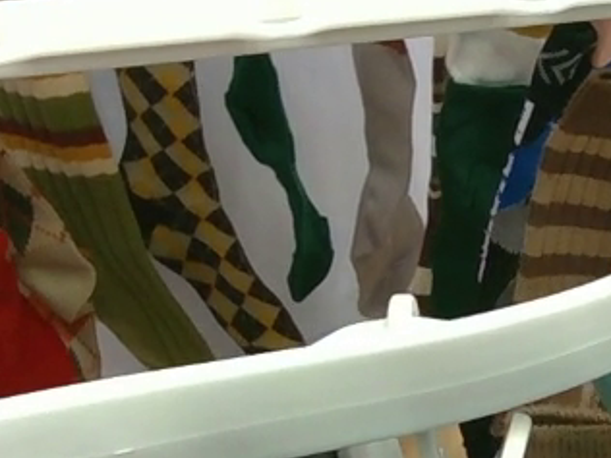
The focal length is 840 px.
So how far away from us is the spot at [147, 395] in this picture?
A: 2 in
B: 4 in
B
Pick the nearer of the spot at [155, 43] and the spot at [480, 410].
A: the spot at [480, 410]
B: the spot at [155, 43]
A
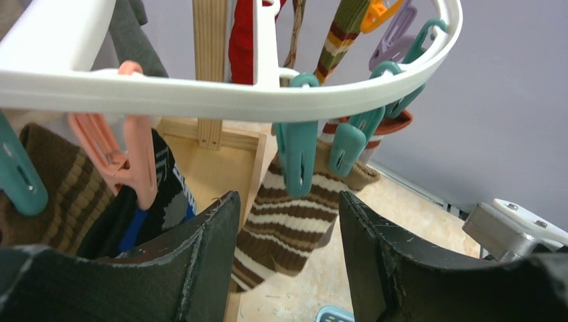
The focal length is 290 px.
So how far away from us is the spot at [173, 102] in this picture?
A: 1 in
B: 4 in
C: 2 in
B
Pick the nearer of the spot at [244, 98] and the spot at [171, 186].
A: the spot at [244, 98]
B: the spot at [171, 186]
A
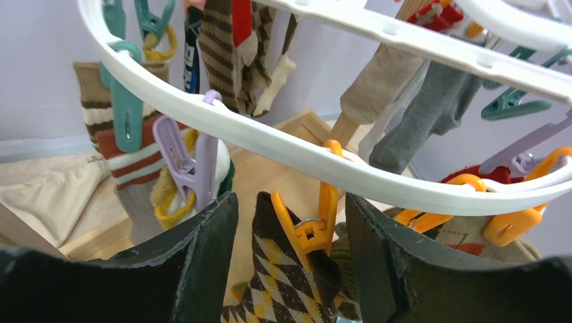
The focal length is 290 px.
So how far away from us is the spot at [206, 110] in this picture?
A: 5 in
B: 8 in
A
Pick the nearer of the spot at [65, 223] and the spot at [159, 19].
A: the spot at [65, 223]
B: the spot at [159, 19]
B
